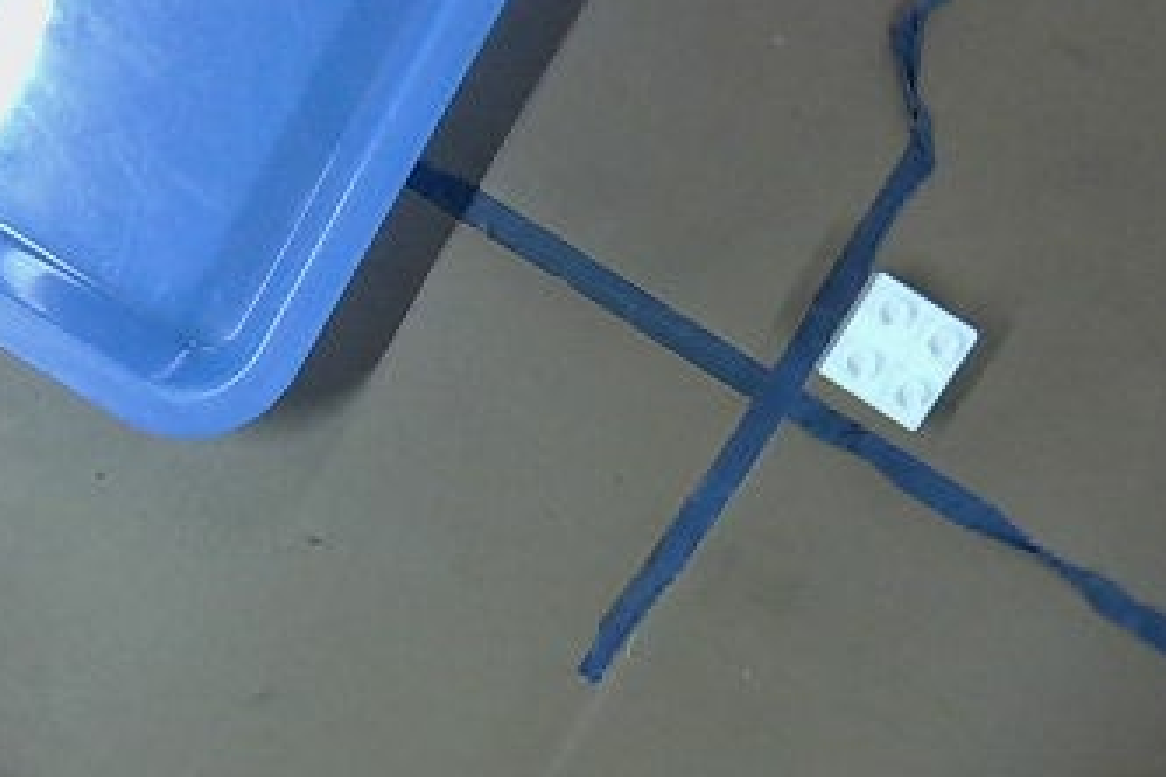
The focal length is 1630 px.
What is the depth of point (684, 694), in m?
0.49
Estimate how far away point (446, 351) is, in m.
0.48
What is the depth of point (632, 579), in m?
0.49
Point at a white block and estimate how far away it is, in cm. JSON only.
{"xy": [901, 351], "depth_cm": 44.9}
